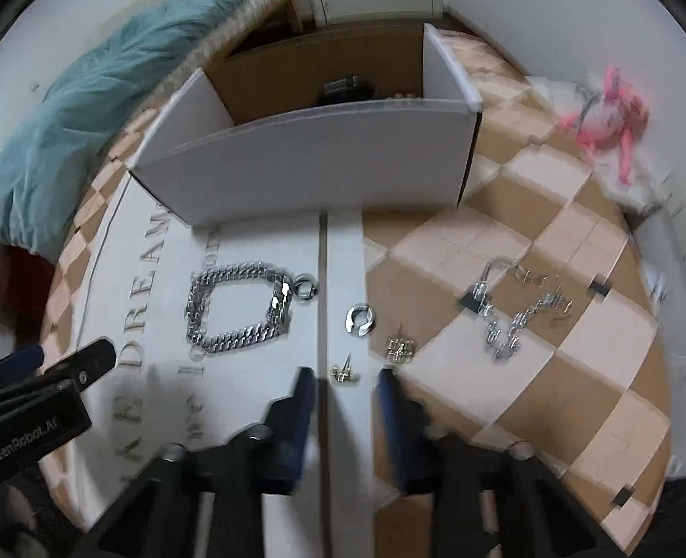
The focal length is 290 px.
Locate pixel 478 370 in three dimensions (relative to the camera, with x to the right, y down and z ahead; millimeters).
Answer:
(61, 40, 115)

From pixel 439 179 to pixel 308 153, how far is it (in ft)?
0.22

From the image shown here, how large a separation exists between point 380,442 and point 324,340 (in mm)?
54

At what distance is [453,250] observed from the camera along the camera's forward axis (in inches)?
5.55

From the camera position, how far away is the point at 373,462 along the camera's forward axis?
10.8cm

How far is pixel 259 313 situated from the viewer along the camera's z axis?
14.6cm

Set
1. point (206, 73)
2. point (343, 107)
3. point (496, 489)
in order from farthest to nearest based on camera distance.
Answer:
point (206, 73)
point (343, 107)
point (496, 489)

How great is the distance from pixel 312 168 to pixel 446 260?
8.0 cm

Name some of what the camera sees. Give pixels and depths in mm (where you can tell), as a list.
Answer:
- small gold ear stud (343, 374): 126 mm
- heavy silver curb-chain bracelet (239, 307)

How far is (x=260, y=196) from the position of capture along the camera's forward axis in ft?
0.49

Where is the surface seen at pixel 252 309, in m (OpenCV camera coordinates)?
(-0.048, 0.015, 0.148)

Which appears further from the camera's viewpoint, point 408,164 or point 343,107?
point 408,164

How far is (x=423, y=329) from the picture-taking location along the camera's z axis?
12.8cm

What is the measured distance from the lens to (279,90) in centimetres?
19.2

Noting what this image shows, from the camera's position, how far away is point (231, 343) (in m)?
0.14

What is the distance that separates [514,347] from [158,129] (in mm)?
228

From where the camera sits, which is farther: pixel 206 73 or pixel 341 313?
pixel 206 73

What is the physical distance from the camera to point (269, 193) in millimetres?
149
